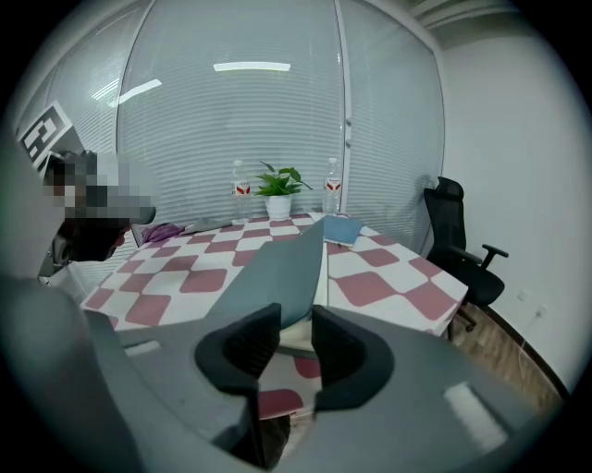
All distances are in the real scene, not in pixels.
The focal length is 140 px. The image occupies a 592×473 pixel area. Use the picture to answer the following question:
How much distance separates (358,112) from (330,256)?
74.9 centimetres

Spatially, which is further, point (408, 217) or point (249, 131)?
point (408, 217)

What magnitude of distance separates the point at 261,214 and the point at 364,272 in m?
0.469

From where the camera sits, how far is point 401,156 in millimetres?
704

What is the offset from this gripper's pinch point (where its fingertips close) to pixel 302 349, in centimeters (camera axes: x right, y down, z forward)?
(1.3, 6.6, 1.5)

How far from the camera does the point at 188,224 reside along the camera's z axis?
0.550 meters

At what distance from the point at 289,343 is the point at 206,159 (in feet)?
2.166

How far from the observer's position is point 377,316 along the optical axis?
15.5 cm

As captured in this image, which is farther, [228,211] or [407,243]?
[407,243]

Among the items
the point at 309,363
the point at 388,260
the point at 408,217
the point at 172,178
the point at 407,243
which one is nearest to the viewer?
the point at 309,363

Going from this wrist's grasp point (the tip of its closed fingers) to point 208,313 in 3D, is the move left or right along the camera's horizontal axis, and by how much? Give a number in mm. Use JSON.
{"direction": "left", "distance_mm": 108}

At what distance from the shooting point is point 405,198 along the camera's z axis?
84.6 centimetres

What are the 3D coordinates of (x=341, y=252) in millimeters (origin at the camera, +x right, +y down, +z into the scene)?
(102, 39, 308)

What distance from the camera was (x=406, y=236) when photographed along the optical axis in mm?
1019

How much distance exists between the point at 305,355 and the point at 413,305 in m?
0.171

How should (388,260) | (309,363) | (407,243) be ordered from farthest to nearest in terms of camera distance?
(407,243)
(388,260)
(309,363)

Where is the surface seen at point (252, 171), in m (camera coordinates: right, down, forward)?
(-0.186, -0.274, 0.548)

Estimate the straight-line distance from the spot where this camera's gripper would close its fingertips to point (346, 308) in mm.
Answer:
110

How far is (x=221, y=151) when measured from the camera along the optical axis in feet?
1.574

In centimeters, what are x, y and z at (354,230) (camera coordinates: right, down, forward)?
(17.6, -1.6, 40.6)

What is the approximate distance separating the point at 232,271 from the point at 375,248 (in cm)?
32.9

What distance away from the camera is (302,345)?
0.411ft

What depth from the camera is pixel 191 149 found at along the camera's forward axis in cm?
43.7

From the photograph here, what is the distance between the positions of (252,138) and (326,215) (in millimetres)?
442

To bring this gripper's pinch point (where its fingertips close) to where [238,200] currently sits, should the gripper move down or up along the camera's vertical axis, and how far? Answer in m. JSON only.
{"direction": "up", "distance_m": 0.182}

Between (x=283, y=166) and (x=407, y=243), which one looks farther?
(x=407, y=243)

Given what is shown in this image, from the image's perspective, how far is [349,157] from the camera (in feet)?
1.989
